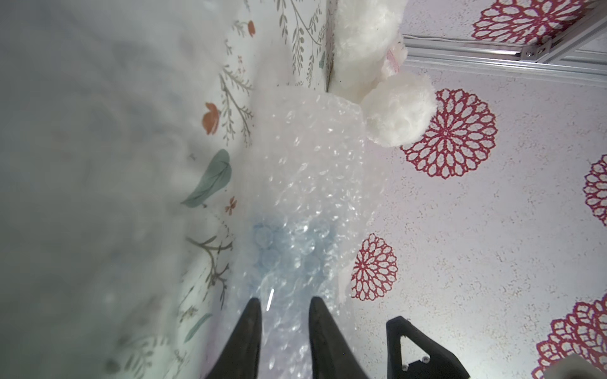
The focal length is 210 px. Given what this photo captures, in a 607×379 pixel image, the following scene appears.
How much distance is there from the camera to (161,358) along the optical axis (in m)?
0.08

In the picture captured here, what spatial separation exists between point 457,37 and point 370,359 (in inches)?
30.01

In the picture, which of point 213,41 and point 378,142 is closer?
point 213,41

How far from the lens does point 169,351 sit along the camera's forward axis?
0.09 metres

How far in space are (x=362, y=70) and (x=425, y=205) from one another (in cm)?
42.1

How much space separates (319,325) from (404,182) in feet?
1.81

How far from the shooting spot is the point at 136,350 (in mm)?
71

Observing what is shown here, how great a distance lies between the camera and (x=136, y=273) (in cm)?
6.5

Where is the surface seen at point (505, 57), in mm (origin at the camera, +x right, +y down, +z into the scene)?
(480, -269, 470)

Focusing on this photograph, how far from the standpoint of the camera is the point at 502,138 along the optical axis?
0.49 m

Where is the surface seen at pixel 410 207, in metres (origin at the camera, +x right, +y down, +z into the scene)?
(0.310, 0.047, 0.538)

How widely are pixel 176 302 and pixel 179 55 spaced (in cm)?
8.4

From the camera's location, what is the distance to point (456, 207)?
0.51m

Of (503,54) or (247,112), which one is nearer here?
(247,112)

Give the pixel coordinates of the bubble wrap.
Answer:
[312,171]

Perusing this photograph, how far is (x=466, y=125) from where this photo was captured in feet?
1.68

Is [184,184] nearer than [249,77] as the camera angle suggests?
Yes

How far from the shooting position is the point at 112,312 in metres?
0.06
